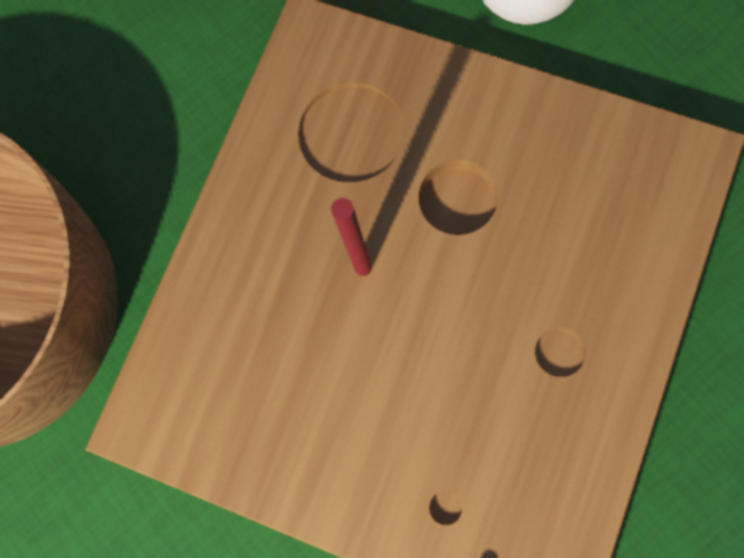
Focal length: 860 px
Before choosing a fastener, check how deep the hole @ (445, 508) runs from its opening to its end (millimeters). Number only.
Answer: 5
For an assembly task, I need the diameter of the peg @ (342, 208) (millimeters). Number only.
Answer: 7
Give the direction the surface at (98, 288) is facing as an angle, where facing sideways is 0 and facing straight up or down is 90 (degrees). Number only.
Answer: 5
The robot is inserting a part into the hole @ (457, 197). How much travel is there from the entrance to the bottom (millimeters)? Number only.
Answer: 10
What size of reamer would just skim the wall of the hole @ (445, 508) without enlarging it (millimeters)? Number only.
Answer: 11
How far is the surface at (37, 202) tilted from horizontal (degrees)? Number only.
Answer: 0
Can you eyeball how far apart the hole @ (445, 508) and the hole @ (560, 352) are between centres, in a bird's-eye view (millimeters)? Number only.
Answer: 66
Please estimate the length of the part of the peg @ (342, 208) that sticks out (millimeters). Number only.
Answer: 69
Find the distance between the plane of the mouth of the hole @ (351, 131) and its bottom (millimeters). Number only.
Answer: 4
